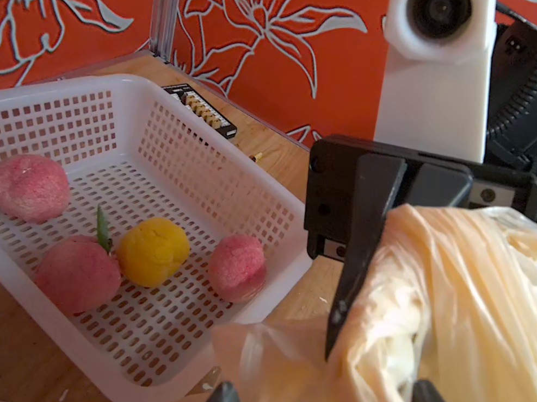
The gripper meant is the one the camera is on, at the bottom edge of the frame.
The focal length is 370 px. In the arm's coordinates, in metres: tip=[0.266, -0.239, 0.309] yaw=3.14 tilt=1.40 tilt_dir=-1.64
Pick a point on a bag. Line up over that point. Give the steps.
Bag: at (461, 304)
Going straight down, the gripper lands at: (324, 397)
Gap right in the picture: about 0.030 m
Gap up in the picture: about 0.016 m
Picture right, in the arm's axes = (cos(yaw), sin(yaw)) = (cos(3.14), sin(3.14)) = (-1.000, 0.002)
Picture up, in the arm's axes = (-sin(yaw), cos(yaw)) = (-0.002, -1.000)
Move = gap right * picture right + gap up * picture up = 0.030 * (-1.000, 0.002) + 0.016 * (-0.002, -1.000) = (-0.030, -0.016) m
Target = tip + move = (0.266, -0.239) + (-0.030, -0.016) = (0.236, -0.255) m
Length of the move = sqrt((-0.030)^2 + (-0.016)^2) = 0.034 m
Lined up already (within 0.02 m)? 0.034 >= 0.02, so no
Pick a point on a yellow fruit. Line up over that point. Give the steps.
Yellow fruit: at (152, 250)
Going straight down, the gripper lands at: (324, 397)
Gap right in the picture: about -0.100 m
Gap up in the picture: about 0.217 m
Picture right, in the arm's axes = (cos(yaw), sin(yaw)) = (cos(3.14), sin(3.14)) = (-1.000, 0.002)
Picture up, in the arm's axes = (-sin(yaw), cos(yaw)) = (-0.002, -1.000)
Move = gap right * picture right + gap up * picture up = -0.100 * (-1.000, 0.002) + 0.217 * (-0.002, -1.000) = (0.100, -0.217) m
Target = tip + move = (0.266, -0.239) + (0.100, -0.217) = (0.366, -0.456) m
Length of the move = sqrt(0.100^2 + (-0.217)^2) = 0.239 m
Lined up already (within 0.02 m)? 0.239 >= 0.02, so no
